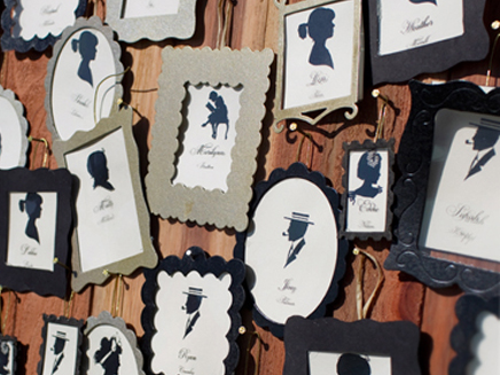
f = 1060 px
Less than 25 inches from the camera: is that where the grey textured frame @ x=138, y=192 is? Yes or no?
no
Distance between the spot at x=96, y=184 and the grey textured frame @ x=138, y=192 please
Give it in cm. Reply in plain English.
Taking depth into account, the spot at x=96, y=184 and the grey textured frame @ x=138, y=192 are 5.6 centimeters apart.
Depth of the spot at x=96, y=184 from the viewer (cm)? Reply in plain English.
The spot at x=96, y=184 sits 99.4 centimeters from the camera.
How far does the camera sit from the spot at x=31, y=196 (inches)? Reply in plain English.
The depth of the spot at x=31, y=196 is 41.0 inches.
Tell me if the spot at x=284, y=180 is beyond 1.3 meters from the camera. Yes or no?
no
